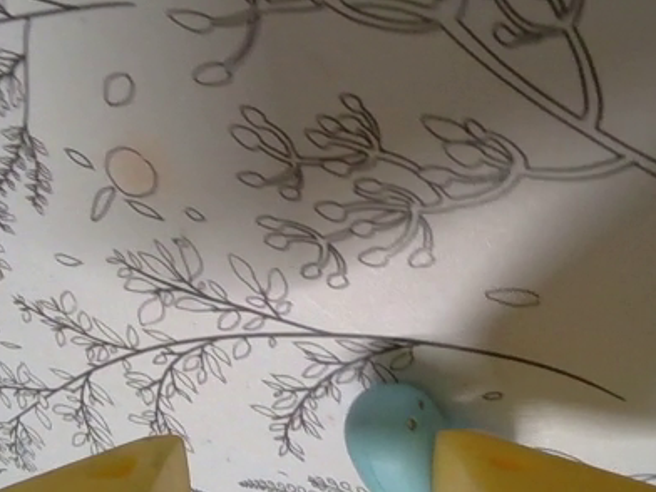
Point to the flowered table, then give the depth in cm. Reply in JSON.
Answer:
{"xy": [516, 14], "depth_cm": 6.8}

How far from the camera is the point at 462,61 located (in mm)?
73

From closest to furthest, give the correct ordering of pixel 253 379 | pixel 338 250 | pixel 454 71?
pixel 454 71
pixel 338 250
pixel 253 379

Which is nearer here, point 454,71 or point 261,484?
point 454,71

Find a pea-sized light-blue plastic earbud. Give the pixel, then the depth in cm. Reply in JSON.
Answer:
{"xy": [394, 445], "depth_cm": 9.9}

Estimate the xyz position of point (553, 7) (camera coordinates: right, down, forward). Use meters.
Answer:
(0.023, -0.024, 0.067)

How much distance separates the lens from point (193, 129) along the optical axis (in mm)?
91

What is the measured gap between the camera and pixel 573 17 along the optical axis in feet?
0.218

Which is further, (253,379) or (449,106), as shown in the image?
(253,379)

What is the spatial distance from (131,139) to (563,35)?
0.199 feet

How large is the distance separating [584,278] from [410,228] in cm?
2.3

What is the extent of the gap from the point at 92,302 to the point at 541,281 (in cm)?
8.0

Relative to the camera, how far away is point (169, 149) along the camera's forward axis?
0.094m

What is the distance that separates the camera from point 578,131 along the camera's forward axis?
0.240 ft

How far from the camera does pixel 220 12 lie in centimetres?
7.9

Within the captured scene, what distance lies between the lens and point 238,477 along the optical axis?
14.0cm

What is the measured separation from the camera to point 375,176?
0.280 ft

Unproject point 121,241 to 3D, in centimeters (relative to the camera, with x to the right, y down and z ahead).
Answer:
(-3.5, -0.1, 10.9)

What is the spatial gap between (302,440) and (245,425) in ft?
0.039
